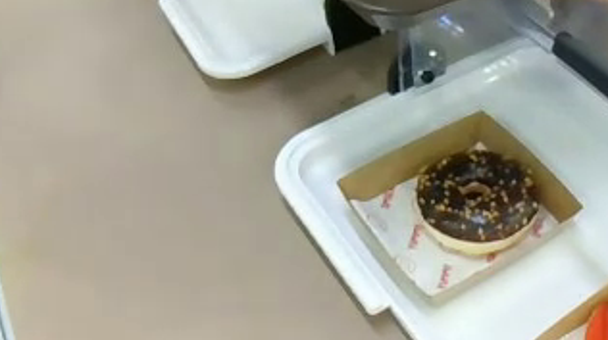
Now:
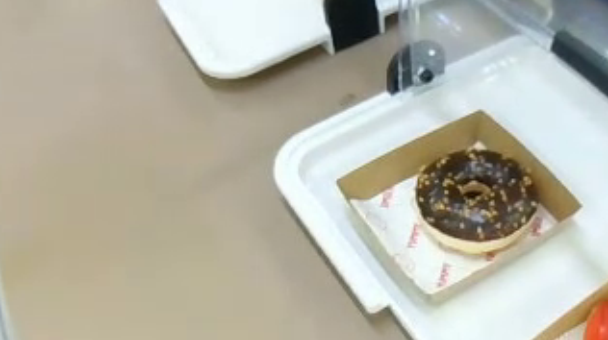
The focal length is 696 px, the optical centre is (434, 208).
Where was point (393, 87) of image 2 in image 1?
[394, 88]
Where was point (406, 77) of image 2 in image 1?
[407, 78]
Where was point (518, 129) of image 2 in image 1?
[520, 130]
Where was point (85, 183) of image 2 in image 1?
[85, 183]
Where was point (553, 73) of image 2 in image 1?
[554, 75]
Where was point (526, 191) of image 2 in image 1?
[527, 192]
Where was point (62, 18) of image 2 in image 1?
[62, 17]
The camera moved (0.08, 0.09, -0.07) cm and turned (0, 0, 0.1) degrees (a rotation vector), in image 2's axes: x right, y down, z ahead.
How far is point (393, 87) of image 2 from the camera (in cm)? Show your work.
Match in image 1: (394, 88)
Lens distortion: small
With the camera's turn undone = (394, 88) rotated by (0, 0, -0.1) degrees = (394, 88)
Parallax in x = 394 − 393 = 1 px, too small to triangulate
Estimated depth ≈ 58.7 cm
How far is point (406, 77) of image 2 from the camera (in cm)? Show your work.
Match in image 1: (407, 78)
Lens distortion: small
With the camera's turn undone = (407, 78) rotated by (0, 0, -0.1) degrees = (407, 78)
Parallax in x = 407 − 406 = 1 px, too small to triangulate
Estimated depth ≈ 58.1 cm
